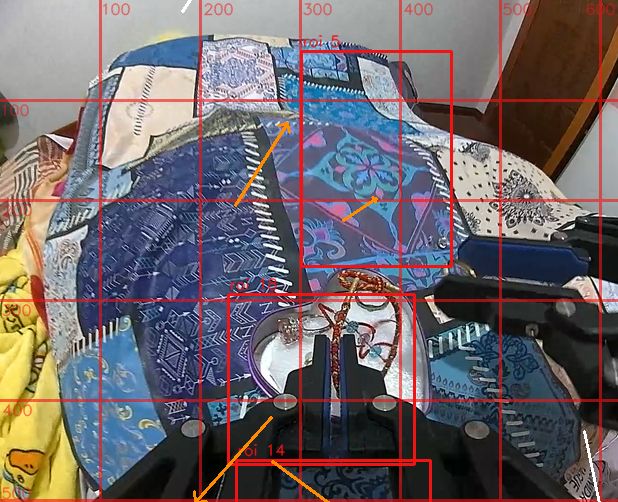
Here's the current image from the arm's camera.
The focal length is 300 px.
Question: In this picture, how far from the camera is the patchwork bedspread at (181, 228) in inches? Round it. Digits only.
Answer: 9

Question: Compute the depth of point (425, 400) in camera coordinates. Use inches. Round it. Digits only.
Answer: 5

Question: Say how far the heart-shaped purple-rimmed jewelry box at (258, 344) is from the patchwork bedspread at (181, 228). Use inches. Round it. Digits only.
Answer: 5

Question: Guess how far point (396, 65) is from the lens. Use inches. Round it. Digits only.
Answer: 54

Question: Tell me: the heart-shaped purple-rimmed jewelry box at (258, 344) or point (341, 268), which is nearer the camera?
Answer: heart-shaped purple-rimmed jewelry box at (258, 344)

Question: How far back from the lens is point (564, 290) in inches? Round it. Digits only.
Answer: 3

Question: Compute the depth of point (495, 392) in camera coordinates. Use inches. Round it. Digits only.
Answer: 6

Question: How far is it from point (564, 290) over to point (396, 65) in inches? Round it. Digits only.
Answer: 67

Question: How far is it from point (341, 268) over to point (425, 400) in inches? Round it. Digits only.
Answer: 5

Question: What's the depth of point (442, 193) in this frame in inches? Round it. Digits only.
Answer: 12

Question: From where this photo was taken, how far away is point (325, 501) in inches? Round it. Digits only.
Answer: 5

